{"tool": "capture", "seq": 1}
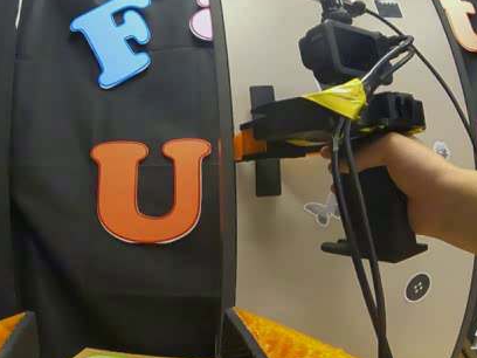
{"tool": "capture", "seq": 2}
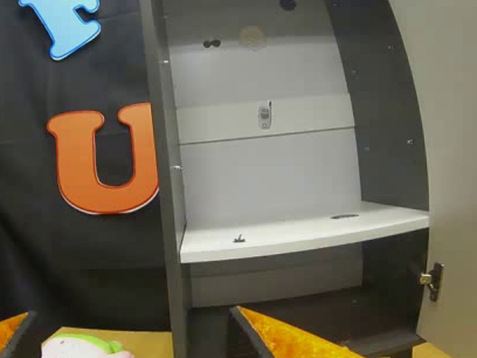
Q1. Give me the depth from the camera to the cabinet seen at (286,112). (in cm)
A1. 71.1 cm.

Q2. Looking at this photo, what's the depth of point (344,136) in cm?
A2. 72.8 cm.

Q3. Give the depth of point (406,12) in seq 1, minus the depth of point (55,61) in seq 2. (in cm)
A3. -35.3 cm.

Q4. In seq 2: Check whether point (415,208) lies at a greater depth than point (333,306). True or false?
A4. False.

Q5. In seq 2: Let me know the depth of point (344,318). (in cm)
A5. 55.2 cm.

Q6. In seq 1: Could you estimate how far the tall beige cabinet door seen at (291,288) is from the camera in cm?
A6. 45.6 cm.

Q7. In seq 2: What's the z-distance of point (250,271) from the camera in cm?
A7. 65.8 cm.

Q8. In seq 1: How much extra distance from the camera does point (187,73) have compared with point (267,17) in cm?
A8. 48.1 cm.

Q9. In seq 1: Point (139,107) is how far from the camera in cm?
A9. 95.7 cm.

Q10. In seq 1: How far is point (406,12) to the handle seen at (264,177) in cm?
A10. 38.2 cm.

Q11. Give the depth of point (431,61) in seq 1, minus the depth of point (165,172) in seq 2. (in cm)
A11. 9.2 cm.

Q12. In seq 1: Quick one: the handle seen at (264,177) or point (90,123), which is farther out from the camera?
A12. Point (90,123).

